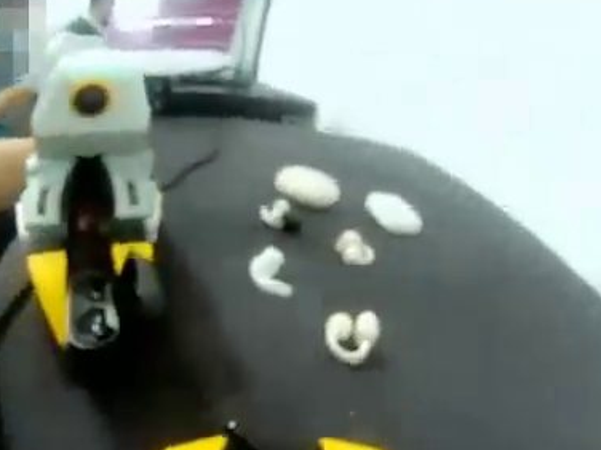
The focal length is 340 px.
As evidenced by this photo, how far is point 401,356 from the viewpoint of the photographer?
173 millimetres

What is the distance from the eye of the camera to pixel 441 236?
0.35 meters

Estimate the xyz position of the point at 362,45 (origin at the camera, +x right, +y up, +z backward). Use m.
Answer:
(0.218, 0.630, -1.047)

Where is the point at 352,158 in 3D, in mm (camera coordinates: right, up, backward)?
(88, 115, -569)

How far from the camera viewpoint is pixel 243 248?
0.24 m

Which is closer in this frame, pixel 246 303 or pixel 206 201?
pixel 246 303

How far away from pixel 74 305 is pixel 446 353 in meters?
0.20

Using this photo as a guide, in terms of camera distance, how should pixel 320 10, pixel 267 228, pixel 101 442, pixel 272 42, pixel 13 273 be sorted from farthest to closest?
pixel 272 42 > pixel 320 10 > pixel 267 228 > pixel 13 273 > pixel 101 442

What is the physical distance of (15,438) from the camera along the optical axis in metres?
0.08

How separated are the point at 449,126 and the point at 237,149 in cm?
50.2

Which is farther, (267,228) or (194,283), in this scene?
(267,228)

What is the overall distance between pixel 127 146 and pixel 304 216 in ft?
0.55

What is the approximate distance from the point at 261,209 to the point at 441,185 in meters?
0.40

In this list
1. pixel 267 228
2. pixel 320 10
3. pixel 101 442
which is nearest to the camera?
pixel 101 442

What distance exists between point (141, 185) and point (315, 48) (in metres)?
1.44

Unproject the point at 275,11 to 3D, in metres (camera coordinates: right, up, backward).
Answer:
(-0.131, 1.463, -1.970)

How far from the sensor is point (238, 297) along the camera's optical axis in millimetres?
190

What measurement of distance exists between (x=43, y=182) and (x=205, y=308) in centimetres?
12.9

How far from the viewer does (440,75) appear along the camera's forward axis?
721 millimetres

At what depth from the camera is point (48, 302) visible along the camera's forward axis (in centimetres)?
12.1

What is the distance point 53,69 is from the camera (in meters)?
0.15

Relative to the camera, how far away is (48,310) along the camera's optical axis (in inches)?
4.69

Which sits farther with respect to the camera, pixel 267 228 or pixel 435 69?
pixel 435 69
